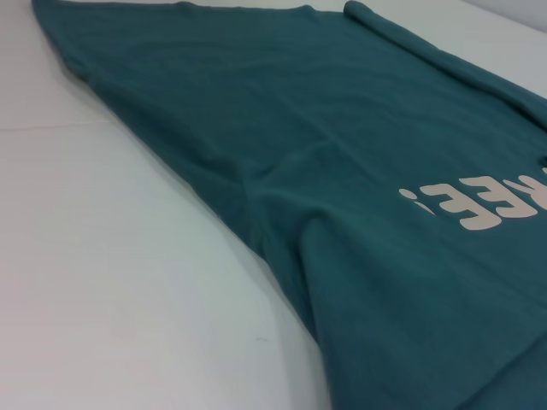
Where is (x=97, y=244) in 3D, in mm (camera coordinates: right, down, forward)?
(-89, 19, 275)

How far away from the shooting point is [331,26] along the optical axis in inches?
28.67

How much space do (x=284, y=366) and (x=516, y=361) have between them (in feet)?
0.366

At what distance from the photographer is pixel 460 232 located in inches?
12.99

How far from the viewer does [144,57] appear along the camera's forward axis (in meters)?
0.508

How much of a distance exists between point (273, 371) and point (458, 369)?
8.2cm

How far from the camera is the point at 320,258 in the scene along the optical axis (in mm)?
280

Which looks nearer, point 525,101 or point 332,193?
point 332,193

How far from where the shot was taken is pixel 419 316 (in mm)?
254

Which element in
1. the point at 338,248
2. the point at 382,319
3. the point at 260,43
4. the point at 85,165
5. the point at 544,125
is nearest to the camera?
the point at 382,319

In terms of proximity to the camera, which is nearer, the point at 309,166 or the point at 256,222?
the point at 256,222

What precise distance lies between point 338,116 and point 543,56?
0.489 meters

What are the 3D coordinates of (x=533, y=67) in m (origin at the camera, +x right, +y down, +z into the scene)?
(0.364, -0.195, 0.722)

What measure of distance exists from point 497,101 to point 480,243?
305 mm

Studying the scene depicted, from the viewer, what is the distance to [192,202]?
0.319 meters

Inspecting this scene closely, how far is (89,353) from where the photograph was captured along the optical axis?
0.218 metres

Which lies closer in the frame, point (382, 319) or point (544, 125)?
point (382, 319)

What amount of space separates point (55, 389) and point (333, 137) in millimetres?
291

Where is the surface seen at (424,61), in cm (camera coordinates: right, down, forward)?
(19.5, -18.4, 65.6)

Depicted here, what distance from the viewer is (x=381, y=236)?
1.009ft

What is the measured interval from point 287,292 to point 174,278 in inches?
2.26

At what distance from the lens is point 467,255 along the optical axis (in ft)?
1.014

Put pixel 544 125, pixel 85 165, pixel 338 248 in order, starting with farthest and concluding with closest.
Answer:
pixel 544 125
pixel 85 165
pixel 338 248
